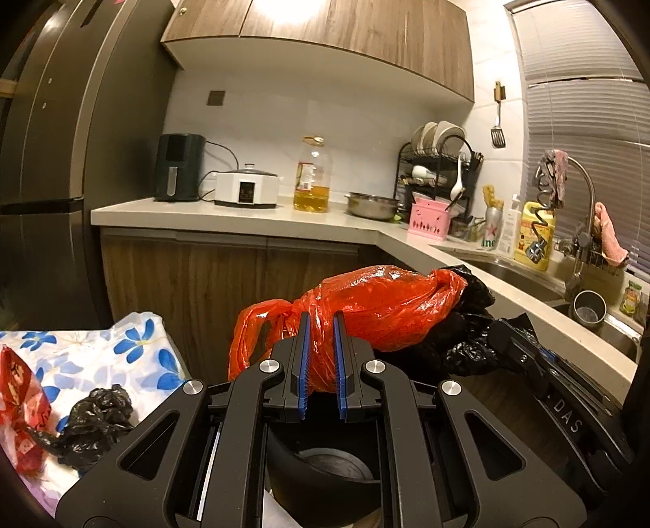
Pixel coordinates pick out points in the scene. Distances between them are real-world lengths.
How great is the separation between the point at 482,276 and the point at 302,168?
2.767ft

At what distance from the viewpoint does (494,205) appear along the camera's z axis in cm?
81.2

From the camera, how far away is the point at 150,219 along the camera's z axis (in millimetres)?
614

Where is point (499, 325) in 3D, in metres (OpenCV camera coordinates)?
(0.116, 0.044, 0.128)

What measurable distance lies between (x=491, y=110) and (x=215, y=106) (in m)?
1.380

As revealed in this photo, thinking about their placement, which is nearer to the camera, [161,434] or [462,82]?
[161,434]

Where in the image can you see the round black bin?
(321,471)

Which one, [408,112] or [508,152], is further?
[408,112]

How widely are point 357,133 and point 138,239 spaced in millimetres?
1154

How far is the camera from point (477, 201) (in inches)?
38.68

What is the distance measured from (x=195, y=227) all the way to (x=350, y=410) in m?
0.716

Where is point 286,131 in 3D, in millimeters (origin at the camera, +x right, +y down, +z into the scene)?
(-182, -648, 1137)

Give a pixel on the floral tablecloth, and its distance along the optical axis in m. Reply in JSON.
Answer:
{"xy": [134, 353], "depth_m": 0.290}

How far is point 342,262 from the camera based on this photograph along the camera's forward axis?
2.618ft

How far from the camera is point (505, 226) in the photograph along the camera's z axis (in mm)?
742

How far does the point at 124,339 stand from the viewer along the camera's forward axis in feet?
1.011

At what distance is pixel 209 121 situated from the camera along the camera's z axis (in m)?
1.030

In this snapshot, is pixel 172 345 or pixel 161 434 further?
pixel 172 345

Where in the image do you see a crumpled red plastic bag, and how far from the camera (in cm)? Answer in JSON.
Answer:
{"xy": [366, 317], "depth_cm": 12.7}

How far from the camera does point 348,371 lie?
0.078 m

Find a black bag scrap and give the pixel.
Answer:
(94, 423)
